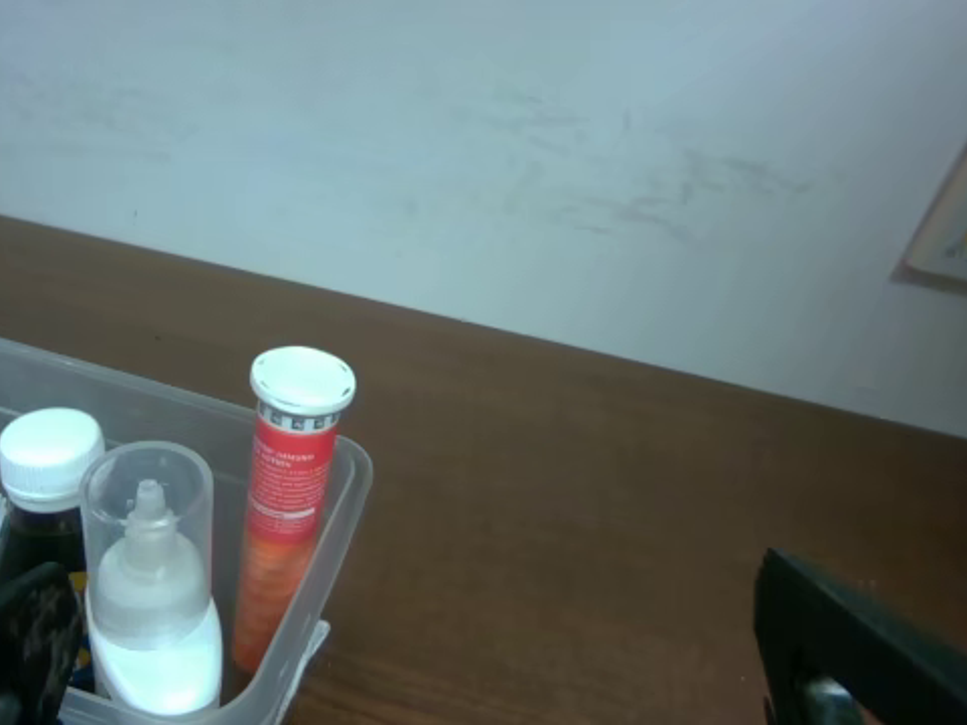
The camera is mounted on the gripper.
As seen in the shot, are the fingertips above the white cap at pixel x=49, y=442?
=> no
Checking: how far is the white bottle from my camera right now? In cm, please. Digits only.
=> 16.3
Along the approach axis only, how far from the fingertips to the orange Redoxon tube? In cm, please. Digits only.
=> 12.3
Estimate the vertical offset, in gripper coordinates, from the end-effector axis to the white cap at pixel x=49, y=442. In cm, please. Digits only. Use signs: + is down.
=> 3.8
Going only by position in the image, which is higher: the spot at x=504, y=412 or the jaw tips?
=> the spot at x=504, y=412
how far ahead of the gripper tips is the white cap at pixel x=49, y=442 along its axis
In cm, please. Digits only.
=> 10.4
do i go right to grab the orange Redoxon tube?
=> no
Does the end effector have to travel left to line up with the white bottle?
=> yes
